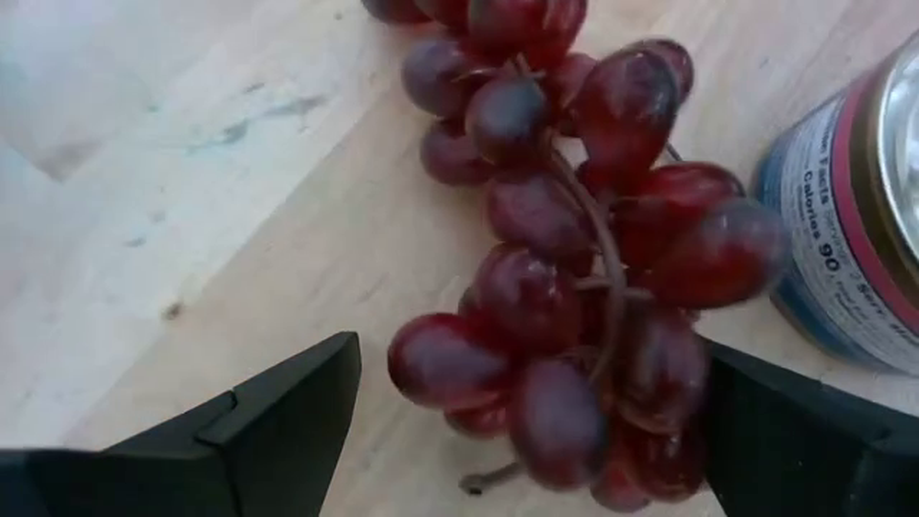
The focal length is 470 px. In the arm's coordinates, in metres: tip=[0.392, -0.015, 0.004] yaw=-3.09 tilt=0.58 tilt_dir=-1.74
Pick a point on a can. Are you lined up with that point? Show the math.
Can: pixel (855, 216)
Where the gripper would land: (506, 344)
Offset right in the image ≈ 0.071 m
Offset up in the image ≈ 0.025 m
Image right, in the arm's axes = (cos(yaw), sin(yaw)) = (cos(-3.09), sin(-3.09)) = (-0.999, -0.052)
Image up, in the arm's axes = (-sin(yaw), cos(yaw)) = (0.052, -0.999)
Move = offset right × image right + offset up × image up = 0.071 × (-0.999, -0.052) + 0.025 × (0.052, -0.999) = (-0.070, -0.029) m
Goal = tip + move = (0.392, -0.015) + (-0.070, -0.029) = (0.322, -0.044) m
Distance to move = √((-0.070)² + (-0.029)²) = 0.076 m
Lined up (within 0.02 m)? 0.076 ≥ 0.02, so no
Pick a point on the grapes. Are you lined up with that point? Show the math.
Grapes: pixel (576, 316)
Where the gripper would land: (506, 344)
Offset right in the image ≈ 0.009 m
Offset up in the image ≈ 0.004 m
Image right, in the arm's axes = (cos(yaw), sin(yaw)) = (cos(-3.09), sin(-3.09)) = (-0.999, -0.052)
Image up, in the arm's axes = (-sin(yaw), cos(yaw)) = (0.052, -0.999)
Move = offset right × image right + offset up × image up = 0.009 × (-0.999, -0.052) + 0.004 × (0.052, -0.999) = (-0.009, -0.004) m
Goal = tip + move = (0.392, -0.015) + (-0.009, -0.004) = (0.383, -0.019) m
Distance to move = √((-0.009)² + (-0.004)²) = 0.010 m
Lined up (within 0.02 m)? 0.010 < 0.02, so yes
